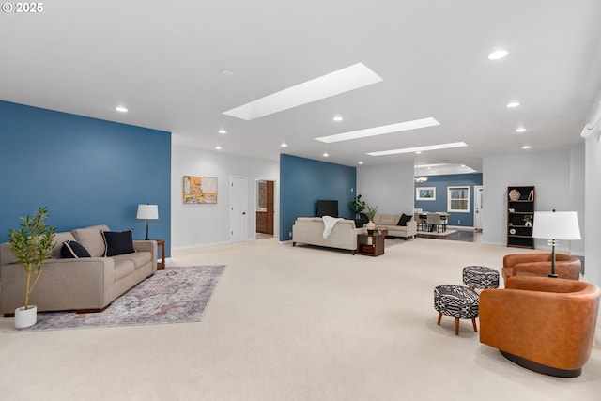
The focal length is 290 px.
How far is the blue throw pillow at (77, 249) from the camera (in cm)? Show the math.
Edge pixels: (59, 254), (90, 254)
True span ≈ 38.1 cm
Span in pixels = 90 - 59 = 31 px
Distance = focal length · true span / span in pixels = 290 · 38.1 / 31 = 356.4 cm
